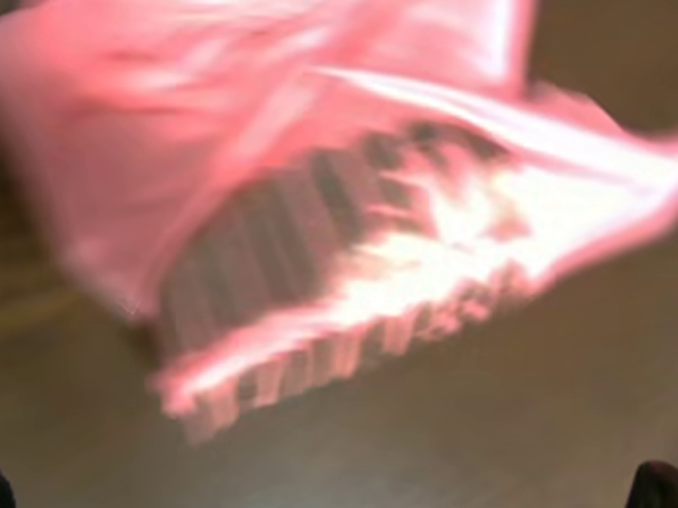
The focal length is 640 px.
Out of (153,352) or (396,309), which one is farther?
(396,309)

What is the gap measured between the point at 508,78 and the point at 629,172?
0.271 feet

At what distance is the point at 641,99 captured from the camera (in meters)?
0.378

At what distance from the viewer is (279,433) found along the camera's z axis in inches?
11.13

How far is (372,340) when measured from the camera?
304 millimetres

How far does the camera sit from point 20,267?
10.66 inches

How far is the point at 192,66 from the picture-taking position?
30.6 cm

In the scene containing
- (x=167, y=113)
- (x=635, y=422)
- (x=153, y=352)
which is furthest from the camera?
(x=635, y=422)

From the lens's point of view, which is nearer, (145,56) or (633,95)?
(145,56)

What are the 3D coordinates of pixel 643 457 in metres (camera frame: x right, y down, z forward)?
(0.152, 0.102, 0.325)

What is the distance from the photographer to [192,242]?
292 mm

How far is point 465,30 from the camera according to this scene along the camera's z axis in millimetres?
346

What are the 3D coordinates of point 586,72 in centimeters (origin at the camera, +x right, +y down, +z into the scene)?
(13.9, -10.3, 37.2)

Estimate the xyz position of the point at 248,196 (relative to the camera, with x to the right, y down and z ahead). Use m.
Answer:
(-0.044, -0.027, 0.304)

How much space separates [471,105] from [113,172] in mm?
181

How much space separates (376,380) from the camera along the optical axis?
0.300 m

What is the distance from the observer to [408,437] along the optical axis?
0.297m

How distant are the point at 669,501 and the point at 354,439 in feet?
0.706

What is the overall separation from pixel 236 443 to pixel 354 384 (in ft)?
0.197

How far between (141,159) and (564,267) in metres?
0.219

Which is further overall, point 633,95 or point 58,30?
point 633,95

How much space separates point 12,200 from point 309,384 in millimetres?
155

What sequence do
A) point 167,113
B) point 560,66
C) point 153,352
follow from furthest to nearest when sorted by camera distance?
point 560,66 → point 167,113 → point 153,352
